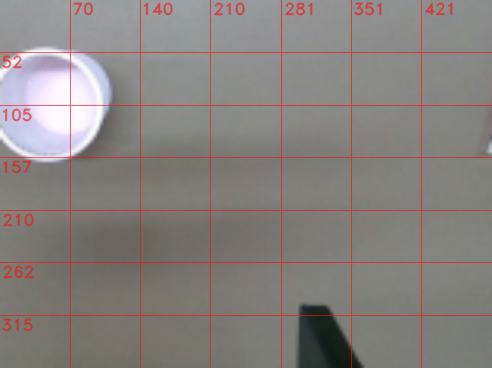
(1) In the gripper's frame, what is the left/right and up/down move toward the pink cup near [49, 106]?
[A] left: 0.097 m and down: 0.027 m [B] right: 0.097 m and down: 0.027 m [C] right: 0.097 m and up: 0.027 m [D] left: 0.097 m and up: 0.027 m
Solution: [D] left: 0.097 m and up: 0.027 m
